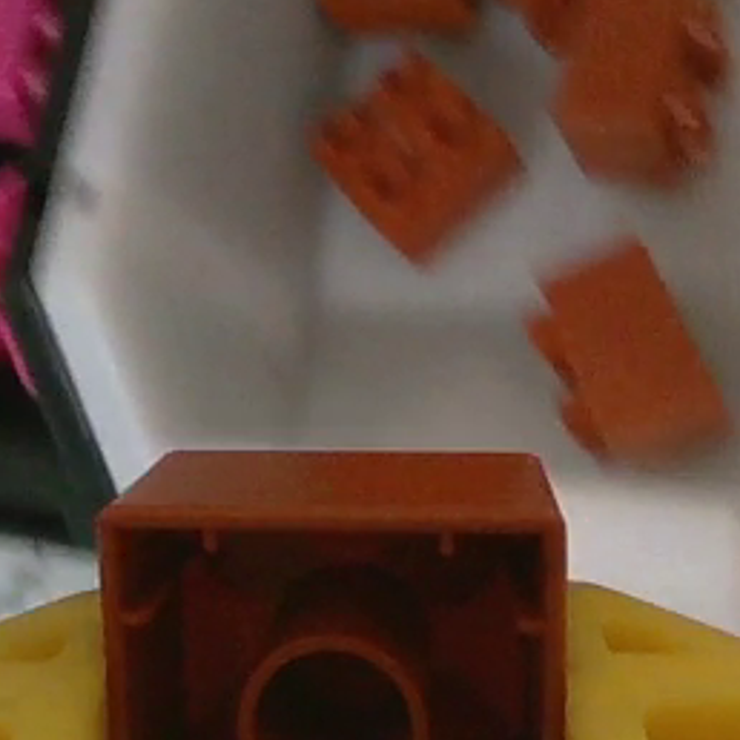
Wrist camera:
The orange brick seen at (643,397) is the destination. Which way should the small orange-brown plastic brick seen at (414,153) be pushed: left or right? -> Right
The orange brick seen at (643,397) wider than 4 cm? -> No
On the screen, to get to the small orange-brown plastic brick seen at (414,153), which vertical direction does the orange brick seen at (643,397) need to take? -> Up
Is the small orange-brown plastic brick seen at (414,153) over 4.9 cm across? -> No
